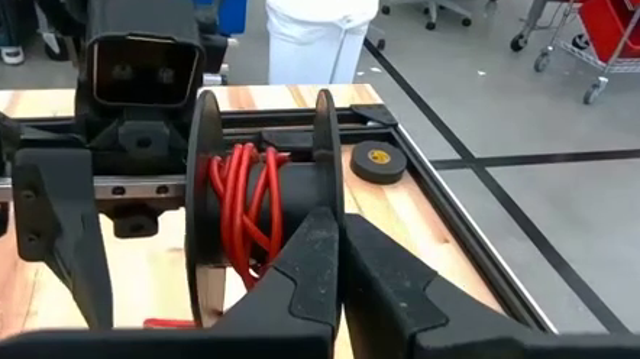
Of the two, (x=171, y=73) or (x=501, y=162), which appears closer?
(x=171, y=73)

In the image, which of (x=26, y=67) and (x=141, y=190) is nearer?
(x=141, y=190)

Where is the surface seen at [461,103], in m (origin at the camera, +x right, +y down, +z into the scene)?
(0.766, -0.418, 2.577)

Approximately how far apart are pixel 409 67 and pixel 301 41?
4.262ft

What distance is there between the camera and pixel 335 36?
5.658 ft

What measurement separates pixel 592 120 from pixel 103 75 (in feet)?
9.542

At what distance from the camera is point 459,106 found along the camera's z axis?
2544mm

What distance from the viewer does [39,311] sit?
1.374 feet

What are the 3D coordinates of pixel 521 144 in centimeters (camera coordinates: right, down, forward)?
(97.8, -17.6, 232.0)

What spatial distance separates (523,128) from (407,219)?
2.106 meters

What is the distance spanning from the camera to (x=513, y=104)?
2.648 meters

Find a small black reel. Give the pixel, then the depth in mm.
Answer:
(265, 213), 124 mm

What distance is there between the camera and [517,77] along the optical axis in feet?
9.665

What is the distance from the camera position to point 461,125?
2.391 metres

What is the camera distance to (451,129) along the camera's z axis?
2338 millimetres

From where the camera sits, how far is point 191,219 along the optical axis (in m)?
0.115

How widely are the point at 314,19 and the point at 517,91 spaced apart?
1652mm

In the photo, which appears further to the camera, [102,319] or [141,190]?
[141,190]
